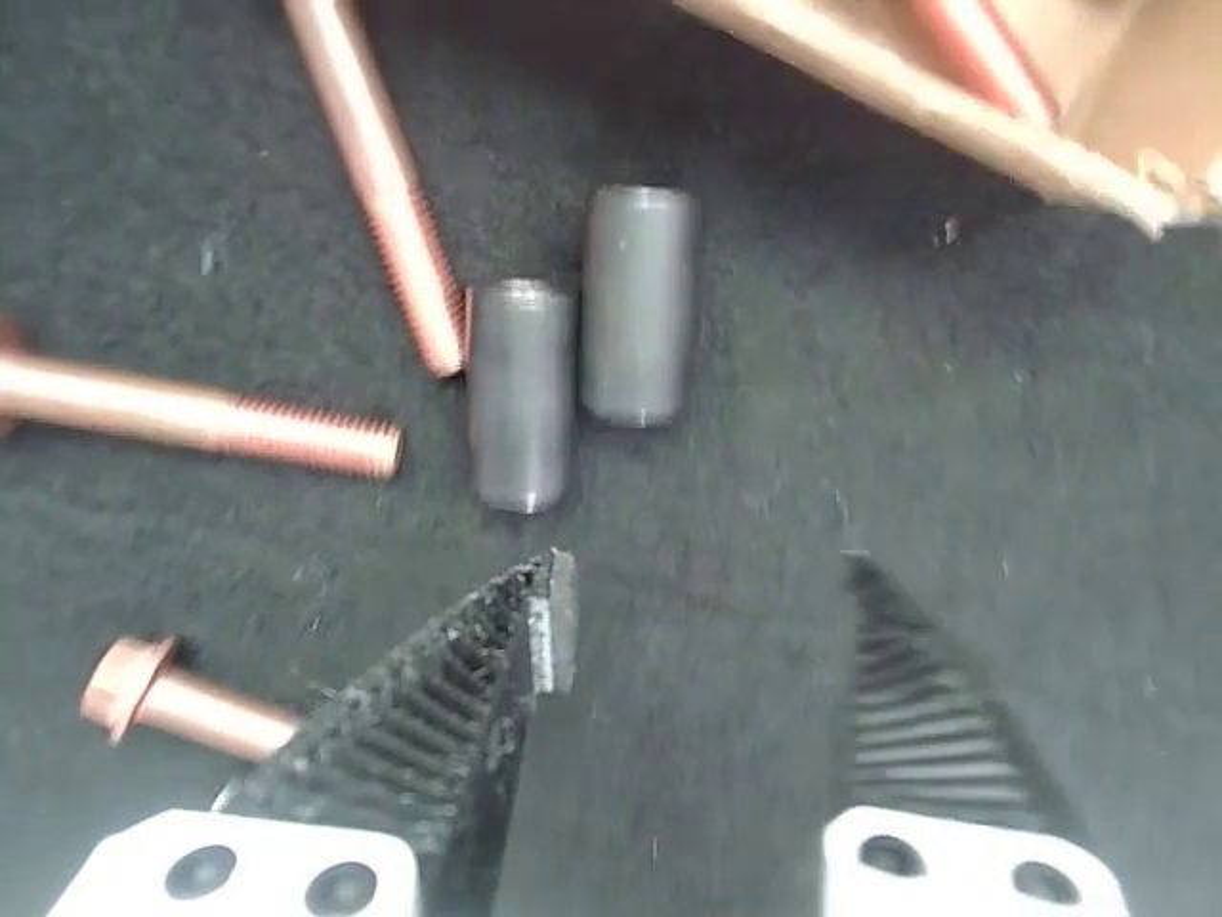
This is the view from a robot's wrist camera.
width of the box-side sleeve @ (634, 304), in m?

0.019 metres

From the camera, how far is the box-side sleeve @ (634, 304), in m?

0.141 metres

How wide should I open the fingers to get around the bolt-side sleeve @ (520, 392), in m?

0.018 metres

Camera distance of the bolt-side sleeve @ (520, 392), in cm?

14.3 centimetres

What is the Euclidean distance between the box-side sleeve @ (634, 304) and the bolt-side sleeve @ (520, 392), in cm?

2.4 centimetres

